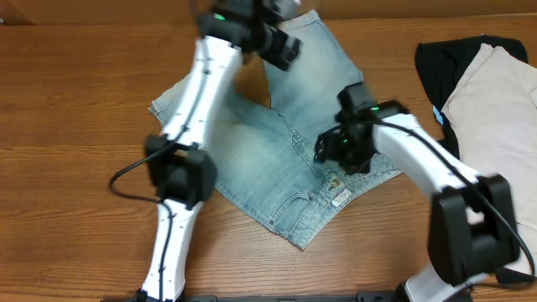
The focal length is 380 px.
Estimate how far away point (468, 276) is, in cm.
46.9
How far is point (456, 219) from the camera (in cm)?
45.1
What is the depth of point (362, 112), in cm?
64.6
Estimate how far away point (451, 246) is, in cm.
45.4
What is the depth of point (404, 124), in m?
0.590
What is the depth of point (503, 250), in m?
0.466
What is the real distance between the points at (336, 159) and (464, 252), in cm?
35.1
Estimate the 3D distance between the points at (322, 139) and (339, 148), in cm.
4.7
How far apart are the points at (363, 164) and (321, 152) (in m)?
0.091
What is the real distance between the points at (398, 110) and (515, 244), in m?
0.256
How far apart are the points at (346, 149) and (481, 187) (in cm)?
30.9
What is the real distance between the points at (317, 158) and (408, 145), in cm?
27.2
